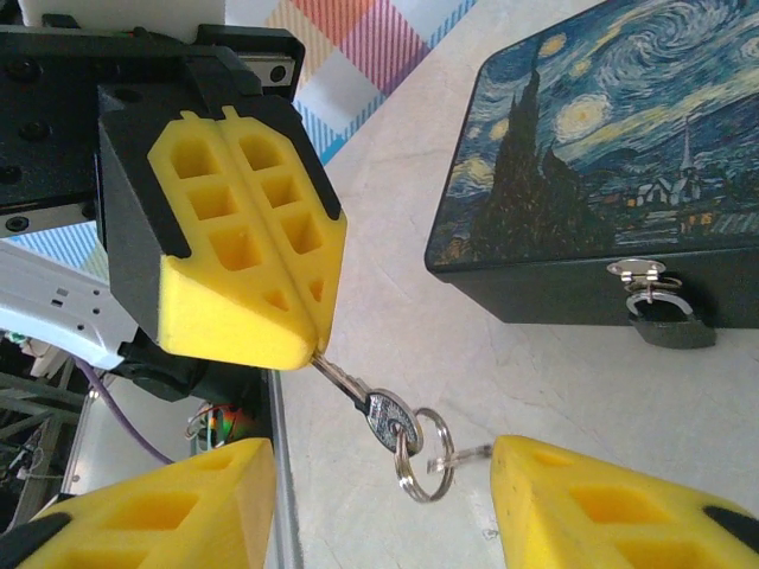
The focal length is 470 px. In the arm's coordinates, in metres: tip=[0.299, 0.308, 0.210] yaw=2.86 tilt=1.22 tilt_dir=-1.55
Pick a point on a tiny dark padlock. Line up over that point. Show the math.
Tiny dark padlock: at (662, 317)
Spot straight below the gripper: (656, 558)
Offset right in the picture: about 0.046 m
Offset up in the picture: about 0.094 m
Picture right, in the arm's axes = (cos(yaw), sin(yaw)) = (cos(2.86), sin(2.86)) = (-0.961, 0.278)
Picture up, in the arm's axes = (-sin(yaw), cos(yaw)) = (-0.278, -0.961)
Move = offset right * picture right + offset up * picture up = 0.046 * (-0.961, 0.278) + 0.094 * (-0.278, -0.961) = (-0.070, -0.078) m
New position = tip + move = (0.299, 0.308) + (-0.070, -0.078) = (0.229, 0.230) m
Distance to move = sqrt((-0.070)^2 + (-0.078)^2) = 0.105 m
Lined up before the move (within 0.02 m)? 0.105 >= 0.02, so no
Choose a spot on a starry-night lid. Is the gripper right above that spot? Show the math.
Starry-night lid: at (610, 139)
Spot straight below the gripper: (656, 558)
Offset right in the picture: about 0.061 m, after correcting for the viewing angle (in raw pixels, the point is left of the landing spot)
Offset up in the picture: about 0.171 m
Picture right, in the arm's axes = (cos(yaw), sin(yaw)) = (cos(2.86), sin(2.86)) = (-0.961, 0.278)
Picture up, in the arm's axes = (-sin(yaw), cos(yaw)) = (-0.278, -0.961)
Move = offset right * picture right + offset up * picture up = 0.061 * (-0.961, 0.278) + 0.171 * (-0.278, -0.961) = (-0.106, -0.147) m
New position = tip + move = (0.299, 0.308) + (-0.106, -0.147) = (0.193, 0.161) m
Distance to move = sqrt((-0.106)^2 + (-0.147)^2) = 0.181 m
Lined up (within 0.02 m)? 0.181 >= 0.02, so no
